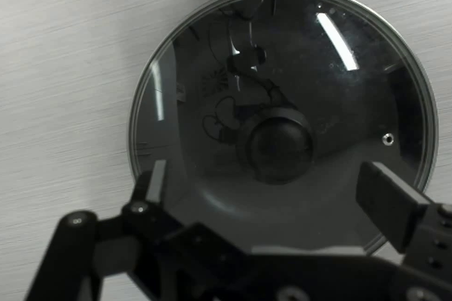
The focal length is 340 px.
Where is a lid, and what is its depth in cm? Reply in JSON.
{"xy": [298, 128], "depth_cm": 22.5}
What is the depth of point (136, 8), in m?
0.393
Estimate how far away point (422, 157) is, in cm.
25.5
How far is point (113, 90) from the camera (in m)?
0.410
